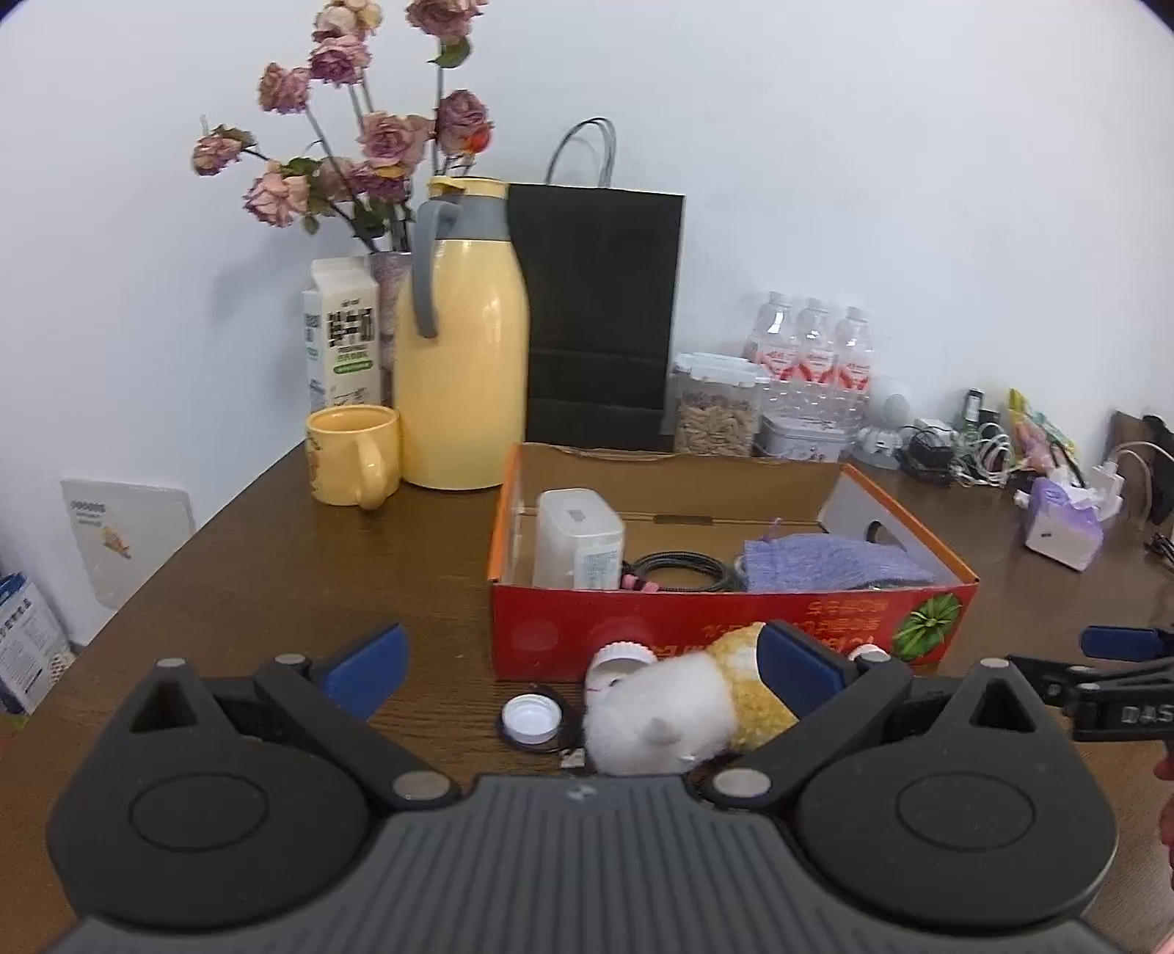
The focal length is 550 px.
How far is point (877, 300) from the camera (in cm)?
71.9
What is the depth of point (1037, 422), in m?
0.746
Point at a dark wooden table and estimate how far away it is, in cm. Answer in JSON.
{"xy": [257, 573], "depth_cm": 38.2}
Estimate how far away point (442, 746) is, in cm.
26.0
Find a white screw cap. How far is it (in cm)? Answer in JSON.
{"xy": [530, 716], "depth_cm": 27.5}
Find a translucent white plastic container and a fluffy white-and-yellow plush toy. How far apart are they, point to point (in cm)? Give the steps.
Translucent white plastic container: pixel (580, 540), depth ≈ 31.7 cm
Fluffy white-and-yellow plush toy: pixel (683, 698), depth ≈ 22.3 cm
Gap in the image plane ≈ 7.6 cm
Depth gap = 31.7 - 22.3 = 9.4 cm
Distance = √(gap in the image plane² + depth gap²) = √(7.6² + 9.4²) = 12.1 cm
